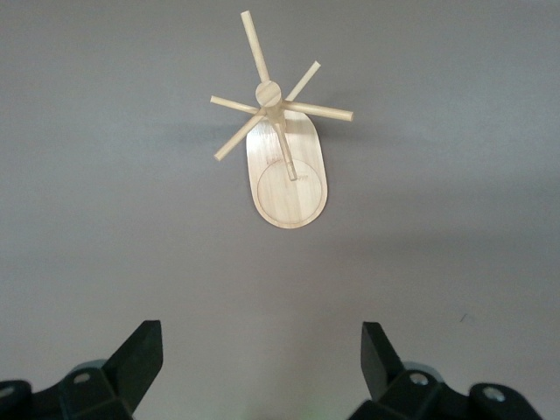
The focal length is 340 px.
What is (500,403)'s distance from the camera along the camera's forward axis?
3.63 inches

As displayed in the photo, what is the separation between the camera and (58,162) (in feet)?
2.070

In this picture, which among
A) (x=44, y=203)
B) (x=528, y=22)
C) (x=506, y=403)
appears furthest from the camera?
(x=44, y=203)

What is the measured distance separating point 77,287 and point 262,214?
0.401 metres

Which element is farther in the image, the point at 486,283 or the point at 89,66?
the point at 486,283

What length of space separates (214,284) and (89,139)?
0.358 meters

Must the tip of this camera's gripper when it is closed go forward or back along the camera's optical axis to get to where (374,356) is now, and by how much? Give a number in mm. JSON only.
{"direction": "back", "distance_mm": 37}

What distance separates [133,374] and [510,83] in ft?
2.346

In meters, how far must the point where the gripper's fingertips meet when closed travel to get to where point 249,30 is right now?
0.337

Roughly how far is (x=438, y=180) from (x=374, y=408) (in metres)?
0.607

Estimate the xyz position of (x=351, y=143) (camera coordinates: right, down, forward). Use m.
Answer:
(0.124, -0.128, 0.615)

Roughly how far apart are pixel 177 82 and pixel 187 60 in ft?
0.139

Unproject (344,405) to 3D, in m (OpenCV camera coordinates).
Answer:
(0.127, 0.397, 0.696)

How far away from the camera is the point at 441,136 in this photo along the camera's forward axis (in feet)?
1.998

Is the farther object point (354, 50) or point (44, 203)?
point (44, 203)

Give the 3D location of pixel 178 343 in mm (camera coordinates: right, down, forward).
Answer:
(-210, 262, 683)

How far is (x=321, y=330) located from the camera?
0.671 meters

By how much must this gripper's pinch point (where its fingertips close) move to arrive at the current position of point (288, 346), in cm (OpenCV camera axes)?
(2.1, 20.3, 51.4)

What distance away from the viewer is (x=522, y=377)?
677mm

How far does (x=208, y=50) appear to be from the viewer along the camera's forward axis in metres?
0.596

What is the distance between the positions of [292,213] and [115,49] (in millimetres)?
432

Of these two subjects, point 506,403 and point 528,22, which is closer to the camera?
point 506,403

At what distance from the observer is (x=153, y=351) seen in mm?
143

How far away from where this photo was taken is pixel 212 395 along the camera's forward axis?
27.53 inches

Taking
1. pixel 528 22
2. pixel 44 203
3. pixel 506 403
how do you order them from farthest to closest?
pixel 44 203, pixel 528 22, pixel 506 403

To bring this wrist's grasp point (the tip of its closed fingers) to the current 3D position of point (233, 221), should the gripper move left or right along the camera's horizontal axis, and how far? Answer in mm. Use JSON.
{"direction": "left", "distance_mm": 83}

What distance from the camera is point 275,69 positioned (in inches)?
23.56
